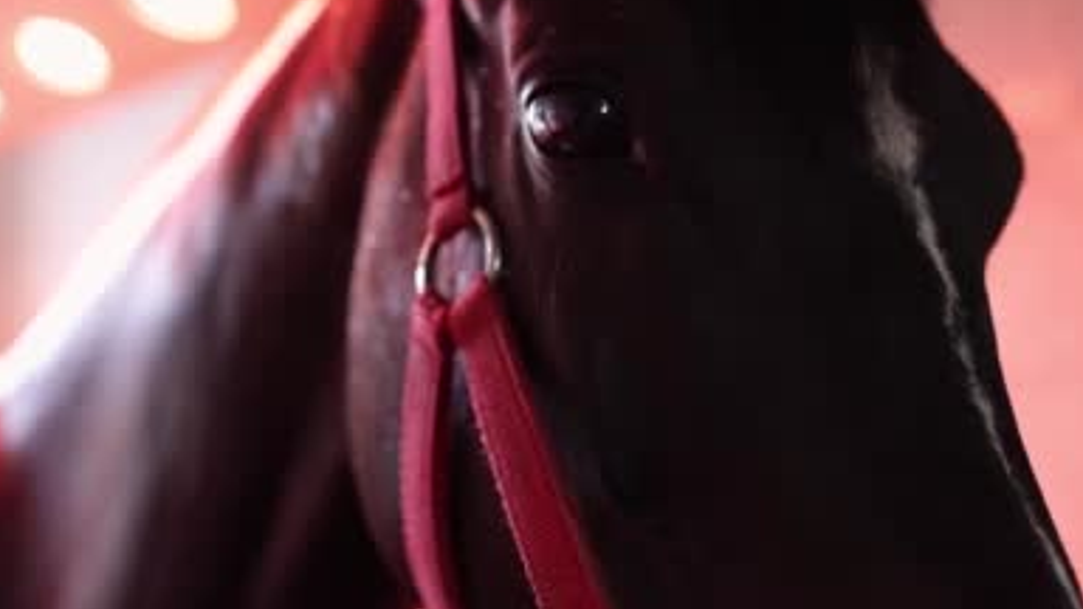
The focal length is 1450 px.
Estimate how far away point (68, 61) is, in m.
1.917
